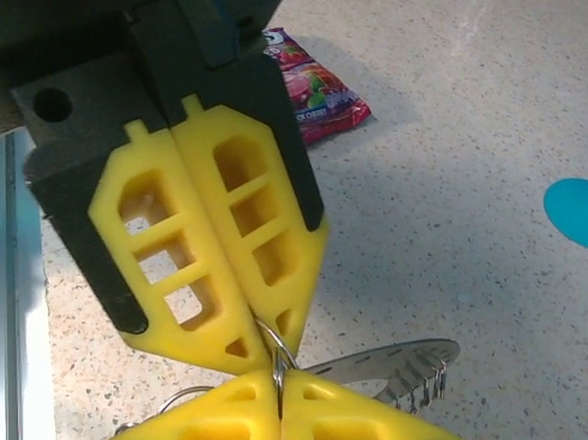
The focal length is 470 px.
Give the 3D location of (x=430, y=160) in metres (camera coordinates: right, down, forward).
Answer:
(0.121, -0.053, 0.420)

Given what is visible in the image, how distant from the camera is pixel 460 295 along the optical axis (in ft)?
1.122

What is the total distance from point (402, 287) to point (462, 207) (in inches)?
3.82

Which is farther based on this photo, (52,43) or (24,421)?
(24,421)

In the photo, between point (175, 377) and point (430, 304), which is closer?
point (175, 377)

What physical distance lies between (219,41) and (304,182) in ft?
0.110

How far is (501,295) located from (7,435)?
0.336 metres

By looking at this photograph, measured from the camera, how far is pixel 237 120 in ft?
0.303

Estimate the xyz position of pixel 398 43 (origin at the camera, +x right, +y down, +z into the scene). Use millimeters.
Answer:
(116, -196, 525)

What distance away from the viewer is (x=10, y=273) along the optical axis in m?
0.330

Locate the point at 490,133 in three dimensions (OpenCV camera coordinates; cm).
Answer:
(18.5, -8.2, 44.7)

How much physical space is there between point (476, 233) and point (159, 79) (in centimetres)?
34.0

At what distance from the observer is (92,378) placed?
28.7 cm

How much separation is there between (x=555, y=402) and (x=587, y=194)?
0.192 meters

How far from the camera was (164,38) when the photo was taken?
83mm

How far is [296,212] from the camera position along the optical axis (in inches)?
4.01

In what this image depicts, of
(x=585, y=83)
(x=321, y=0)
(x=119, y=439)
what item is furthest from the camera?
(x=321, y=0)

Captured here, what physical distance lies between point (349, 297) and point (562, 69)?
1.246 ft

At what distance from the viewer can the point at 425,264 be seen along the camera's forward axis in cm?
35.6

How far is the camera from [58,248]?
0.340 meters

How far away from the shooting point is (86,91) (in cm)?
8.1

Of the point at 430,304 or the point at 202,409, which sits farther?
the point at 430,304

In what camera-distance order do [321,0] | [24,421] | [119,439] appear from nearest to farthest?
[119,439], [24,421], [321,0]
